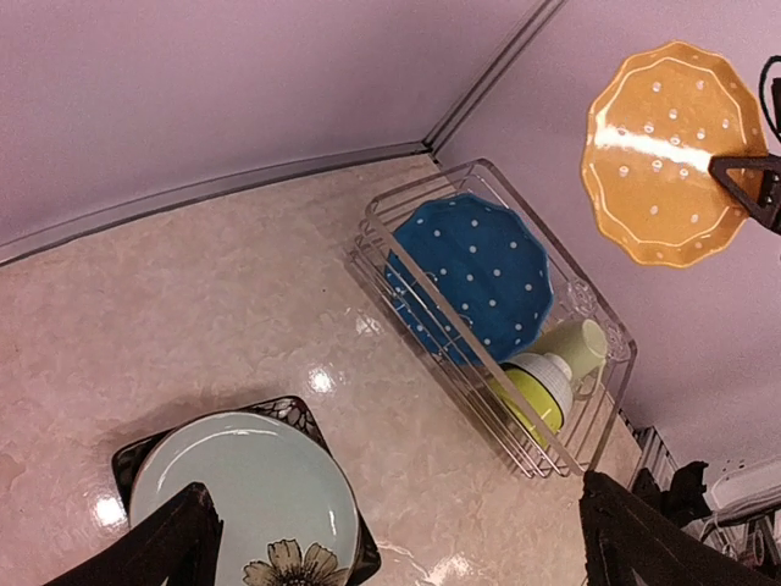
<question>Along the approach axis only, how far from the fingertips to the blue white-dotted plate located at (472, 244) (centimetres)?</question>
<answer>38.0</answer>
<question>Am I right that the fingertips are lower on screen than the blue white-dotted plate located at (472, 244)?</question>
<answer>yes</answer>
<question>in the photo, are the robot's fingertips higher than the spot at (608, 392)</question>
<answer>no</answer>
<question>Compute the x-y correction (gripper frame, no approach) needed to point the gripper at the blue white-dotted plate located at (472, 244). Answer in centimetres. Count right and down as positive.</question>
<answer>9.0, 7.0</answer>
